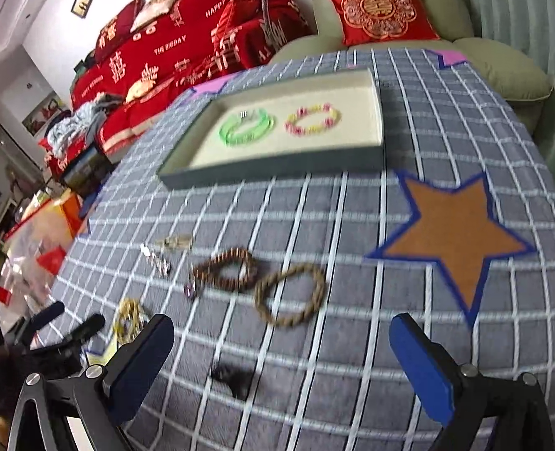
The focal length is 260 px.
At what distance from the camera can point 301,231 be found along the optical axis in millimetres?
231

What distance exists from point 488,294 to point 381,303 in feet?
0.292

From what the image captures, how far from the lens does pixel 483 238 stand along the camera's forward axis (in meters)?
0.165

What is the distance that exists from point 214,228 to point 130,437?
0.247 metres

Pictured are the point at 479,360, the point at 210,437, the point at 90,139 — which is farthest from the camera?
the point at 90,139

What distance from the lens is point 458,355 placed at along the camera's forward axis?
0.126 m

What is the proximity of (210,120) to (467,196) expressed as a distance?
16.35 inches

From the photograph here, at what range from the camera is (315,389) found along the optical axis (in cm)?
14.8

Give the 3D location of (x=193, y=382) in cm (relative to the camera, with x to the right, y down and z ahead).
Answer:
(-7.1, 13.1, 17.7)

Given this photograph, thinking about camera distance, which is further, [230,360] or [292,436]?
[230,360]

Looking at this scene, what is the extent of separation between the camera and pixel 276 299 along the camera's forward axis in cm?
20.0

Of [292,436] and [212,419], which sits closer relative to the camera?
[292,436]

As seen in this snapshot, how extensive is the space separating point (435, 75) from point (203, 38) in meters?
1.584

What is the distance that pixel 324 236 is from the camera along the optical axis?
220 millimetres

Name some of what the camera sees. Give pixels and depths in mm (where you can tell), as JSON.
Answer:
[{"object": "pink-yellow bead bracelet", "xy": [313, 120]}, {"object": "red cushion", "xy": [379, 9]}, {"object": "tan rope bracelet", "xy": [290, 292]}, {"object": "shallow cream-lined tray", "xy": [271, 167], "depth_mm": 271}, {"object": "yellow cord bracelet", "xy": [127, 319]}, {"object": "brown bead bracelet", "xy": [224, 273]}]

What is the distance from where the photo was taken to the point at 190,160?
1.232 feet

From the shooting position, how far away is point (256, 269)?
219 mm

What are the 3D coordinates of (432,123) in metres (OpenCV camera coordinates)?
(0.192, -0.132, 0.261)
